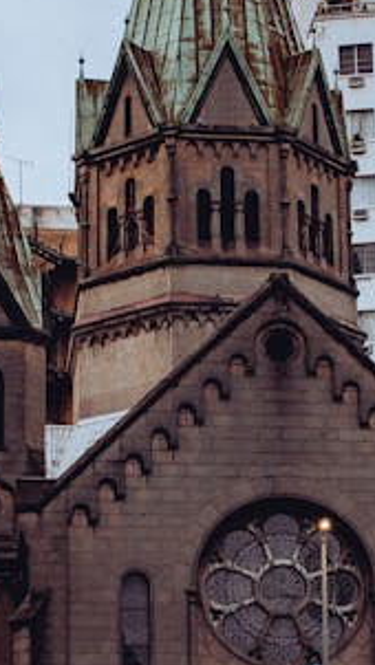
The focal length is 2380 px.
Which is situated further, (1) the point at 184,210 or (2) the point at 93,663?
(1) the point at 184,210

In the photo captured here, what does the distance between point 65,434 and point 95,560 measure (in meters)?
16.5

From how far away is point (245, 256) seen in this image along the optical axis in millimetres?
69662

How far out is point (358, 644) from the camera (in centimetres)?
5950

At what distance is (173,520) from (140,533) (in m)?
0.91

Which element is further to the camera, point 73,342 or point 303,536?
point 73,342

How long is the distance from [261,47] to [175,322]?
9881mm

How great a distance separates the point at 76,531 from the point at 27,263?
44.8 feet

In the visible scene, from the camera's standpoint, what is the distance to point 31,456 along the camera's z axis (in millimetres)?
67340

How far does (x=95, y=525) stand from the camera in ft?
193

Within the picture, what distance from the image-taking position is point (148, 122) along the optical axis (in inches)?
2817

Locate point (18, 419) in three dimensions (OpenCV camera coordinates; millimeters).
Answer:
(-4777, 2471, 67562)

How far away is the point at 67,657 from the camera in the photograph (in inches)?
2276

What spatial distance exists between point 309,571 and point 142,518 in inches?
177

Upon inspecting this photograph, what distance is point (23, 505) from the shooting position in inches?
2318

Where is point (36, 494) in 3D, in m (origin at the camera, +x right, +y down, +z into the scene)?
(-3.75, 4.03, 59.23)

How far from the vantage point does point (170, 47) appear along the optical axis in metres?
73.1

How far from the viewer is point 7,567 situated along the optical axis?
214 ft

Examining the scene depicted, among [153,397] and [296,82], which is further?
[296,82]

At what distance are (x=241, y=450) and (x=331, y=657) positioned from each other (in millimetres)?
5705

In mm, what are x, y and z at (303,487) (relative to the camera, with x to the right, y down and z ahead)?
(2934, 3943, 60124)
